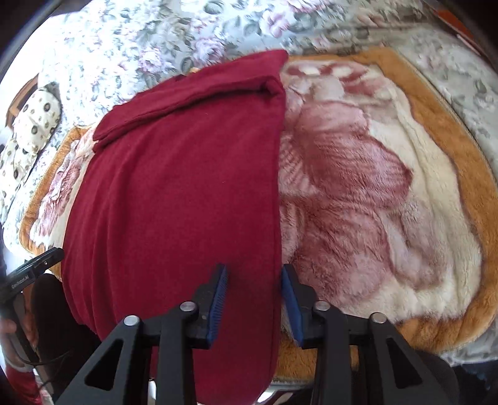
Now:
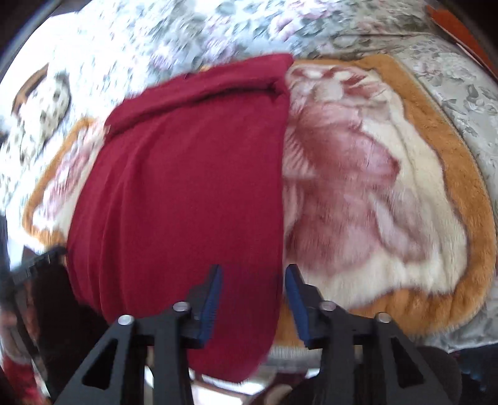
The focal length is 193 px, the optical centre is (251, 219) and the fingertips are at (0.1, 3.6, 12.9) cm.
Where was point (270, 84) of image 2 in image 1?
[263, 84]
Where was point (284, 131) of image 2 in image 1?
[280, 137]
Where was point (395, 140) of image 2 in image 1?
[405, 144]
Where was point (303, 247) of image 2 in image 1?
[305, 278]
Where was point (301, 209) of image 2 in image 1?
[303, 233]
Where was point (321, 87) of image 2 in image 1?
[319, 85]
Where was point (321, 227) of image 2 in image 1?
[326, 255]
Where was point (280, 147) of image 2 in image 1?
[276, 152]
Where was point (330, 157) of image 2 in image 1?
[334, 168]
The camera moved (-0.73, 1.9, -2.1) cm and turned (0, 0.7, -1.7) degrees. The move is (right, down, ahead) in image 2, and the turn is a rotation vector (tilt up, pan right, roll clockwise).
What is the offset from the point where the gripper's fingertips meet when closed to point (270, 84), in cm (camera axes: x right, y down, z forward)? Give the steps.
Match in image 1: (263, 84)
Lens distortion: too large to triangulate
Depth ≈ 21.7 cm
Right of the camera ≈ 2.6 cm
Down from the camera ≈ -18.7 cm
Offset = (right, down, depth) - fingertips = (2.6, -18.7, 21.7) - (0.1, 3.6, 12.9) = (2.5, -22.3, 8.8) cm
Would the fingertips close on that exact spot? no
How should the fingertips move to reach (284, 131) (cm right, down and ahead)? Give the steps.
Match in image 1: (280, 137)
Lens distortion: small
Without the rotation = (280, 137) rotated by (0, -0.7, 1.7) degrees = (280, 138)
Disparity in y = 138 - 131 = 7 px, too small to triangulate
Depth ≈ 18.2 cm
Right of the camera ≈ 3.5 cm
Down from the camera ≈ -9.1 cm
Offset = (right, down, depth) - fingertips = (3.5, -9.1, 18.2) - (0.1, 3.6, 12.9) = (3.4, -12.7, 5.3) cm
Would the fingertips close on that exact spot? no
